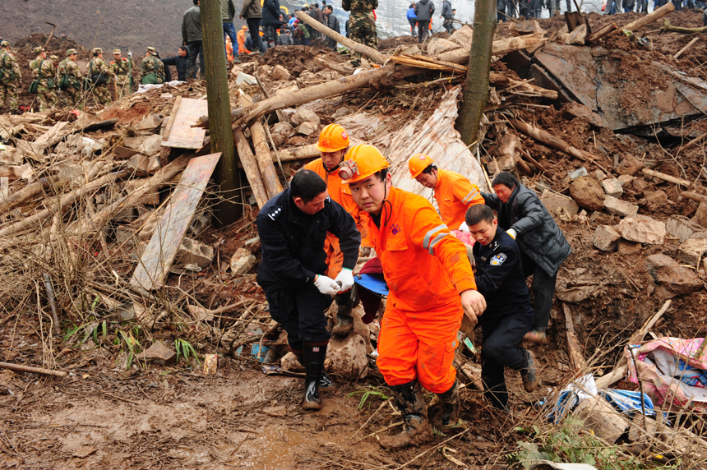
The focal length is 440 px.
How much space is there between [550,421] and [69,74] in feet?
51.9

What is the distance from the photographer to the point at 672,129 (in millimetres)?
7328

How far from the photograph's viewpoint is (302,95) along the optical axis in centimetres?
709

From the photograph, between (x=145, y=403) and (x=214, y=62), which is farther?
(x=214, y=62)

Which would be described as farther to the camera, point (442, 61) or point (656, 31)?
point (656, 31)

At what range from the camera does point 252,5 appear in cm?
1348

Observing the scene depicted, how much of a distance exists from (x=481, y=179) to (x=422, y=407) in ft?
12.1

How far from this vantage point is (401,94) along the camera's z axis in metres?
7.30

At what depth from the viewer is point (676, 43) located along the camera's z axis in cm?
989

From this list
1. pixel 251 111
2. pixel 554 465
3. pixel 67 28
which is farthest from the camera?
pixel 67 28

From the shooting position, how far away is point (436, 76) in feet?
23.3

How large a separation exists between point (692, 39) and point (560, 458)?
11.1 metres

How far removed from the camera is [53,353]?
3678 mm

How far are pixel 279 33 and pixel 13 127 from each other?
423 inches

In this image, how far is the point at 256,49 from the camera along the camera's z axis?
49.8 feet

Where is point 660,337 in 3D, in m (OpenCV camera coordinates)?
(3.09, 1.03, 4.45)

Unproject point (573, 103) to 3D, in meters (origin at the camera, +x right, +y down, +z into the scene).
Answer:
(3.67, -2.20, 7.39)

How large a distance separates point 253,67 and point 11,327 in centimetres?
966

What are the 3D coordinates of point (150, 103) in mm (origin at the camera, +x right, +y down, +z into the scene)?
(-4187, -2698, 9102)

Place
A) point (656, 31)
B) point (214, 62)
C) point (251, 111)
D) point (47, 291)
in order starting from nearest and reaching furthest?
point (47, 291), point (214, 62), point (251, 111), point (656, 31)

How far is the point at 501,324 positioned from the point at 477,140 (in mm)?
3699

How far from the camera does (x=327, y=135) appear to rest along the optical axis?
4.29m

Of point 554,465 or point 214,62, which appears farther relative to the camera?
point 214,62
